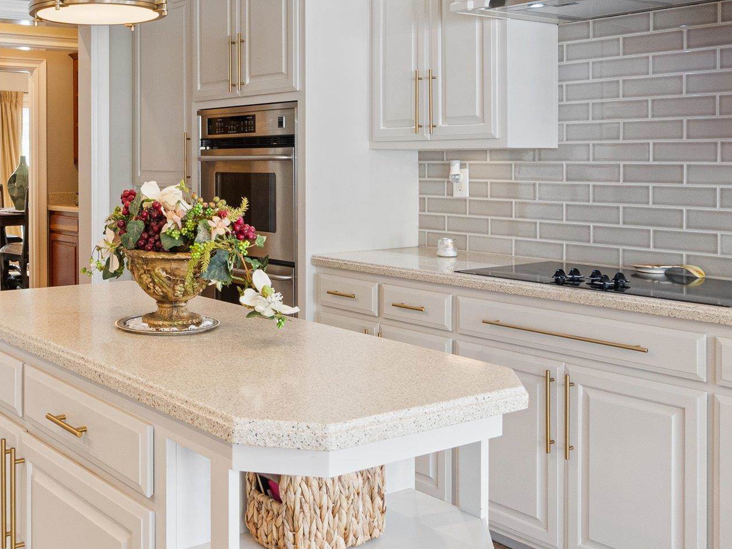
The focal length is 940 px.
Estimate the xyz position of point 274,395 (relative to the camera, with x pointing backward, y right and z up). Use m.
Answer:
(-1.69, -0.17, -0.21)

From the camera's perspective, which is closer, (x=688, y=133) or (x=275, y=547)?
(x=275, y=547)

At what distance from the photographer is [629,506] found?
307 centimetres

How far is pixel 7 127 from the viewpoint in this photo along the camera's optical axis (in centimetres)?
717

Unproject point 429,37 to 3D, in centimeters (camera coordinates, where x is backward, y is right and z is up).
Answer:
(-379, 25, 95)

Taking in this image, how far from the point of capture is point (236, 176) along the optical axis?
4.22 m

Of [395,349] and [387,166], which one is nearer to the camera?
[395,349]

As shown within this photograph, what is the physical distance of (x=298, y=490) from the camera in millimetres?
1757

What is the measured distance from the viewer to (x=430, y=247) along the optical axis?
4330mm

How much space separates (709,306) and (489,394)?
48.2 inches

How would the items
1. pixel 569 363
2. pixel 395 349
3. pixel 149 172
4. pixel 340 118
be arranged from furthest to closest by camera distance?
1. pixel 149 172
2. pixel 340 118
3. pixel 569 363
4. pixel 395 349

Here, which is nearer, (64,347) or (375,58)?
(64,347)

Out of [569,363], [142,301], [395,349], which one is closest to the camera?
[395,349]

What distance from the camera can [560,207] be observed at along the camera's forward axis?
3.86m

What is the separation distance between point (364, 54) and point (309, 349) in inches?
89.0

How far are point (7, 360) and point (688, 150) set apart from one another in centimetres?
237

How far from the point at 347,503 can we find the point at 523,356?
5.09 ft

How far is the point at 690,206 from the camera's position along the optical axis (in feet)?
11.3

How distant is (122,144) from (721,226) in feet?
9.46

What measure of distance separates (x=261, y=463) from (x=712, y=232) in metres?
2.28

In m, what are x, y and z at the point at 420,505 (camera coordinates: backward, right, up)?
(-2.08, 0.09, -0.46)

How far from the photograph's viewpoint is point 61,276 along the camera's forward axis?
7.17 metres

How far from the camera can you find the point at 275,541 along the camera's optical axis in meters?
1.80
